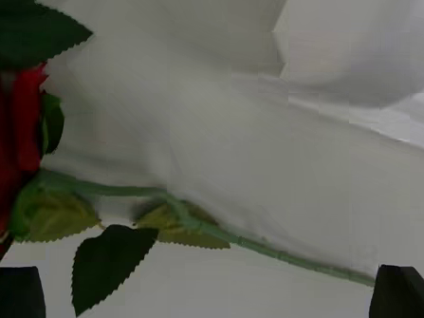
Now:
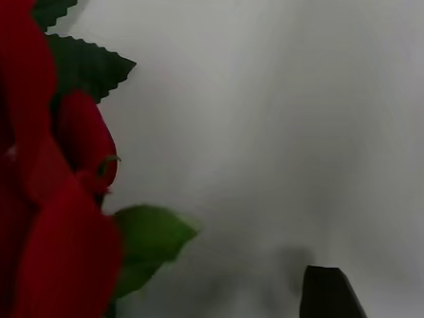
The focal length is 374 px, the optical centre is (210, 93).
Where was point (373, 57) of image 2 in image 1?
out of view
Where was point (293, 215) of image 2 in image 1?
[126, 8]
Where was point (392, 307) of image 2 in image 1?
[193, 69]
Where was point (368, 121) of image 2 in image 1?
out of view
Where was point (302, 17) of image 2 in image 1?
out of view
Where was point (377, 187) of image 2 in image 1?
out of view
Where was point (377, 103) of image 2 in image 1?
out of view
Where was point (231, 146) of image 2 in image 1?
out of view
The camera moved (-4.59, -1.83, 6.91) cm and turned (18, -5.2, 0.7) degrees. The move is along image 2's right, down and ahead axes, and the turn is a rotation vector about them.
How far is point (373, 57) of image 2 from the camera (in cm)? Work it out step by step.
Match in image 1: out of view, so can't triangulate
Depth by eye ≈ 10.3 cm
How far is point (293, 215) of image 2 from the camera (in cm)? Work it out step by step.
Match in image 1: (126, 8)
Lens distortion: small
Corrected for the turn = (126, 8) rotated by (-18, 5.2, -0.7) degrees = (162, 128)
Shift in x = 162 - 293 = -131 px
Pixels from centre = 162 - 210 = -48 px
Depth = (focal length * move right - pixels from centre * move ahead) / shift = (374 * (-4.59) - (-48) * 6.91) / (-131) = (-1716.66 - (-331.68)) / (-131) = -1384.98 / (-131) = 10.6 cm
